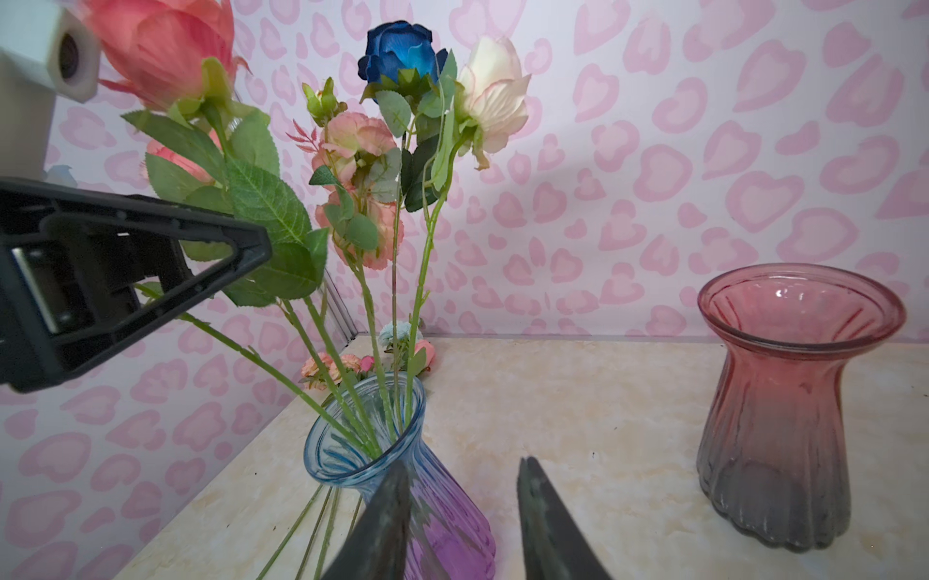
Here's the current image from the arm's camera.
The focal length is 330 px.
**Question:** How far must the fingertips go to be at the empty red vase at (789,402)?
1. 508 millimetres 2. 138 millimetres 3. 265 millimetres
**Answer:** 3.

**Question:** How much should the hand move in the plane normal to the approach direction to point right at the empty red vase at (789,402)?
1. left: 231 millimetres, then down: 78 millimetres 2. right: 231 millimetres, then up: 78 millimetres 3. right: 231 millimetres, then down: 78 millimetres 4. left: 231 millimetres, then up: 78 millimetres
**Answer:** 3.

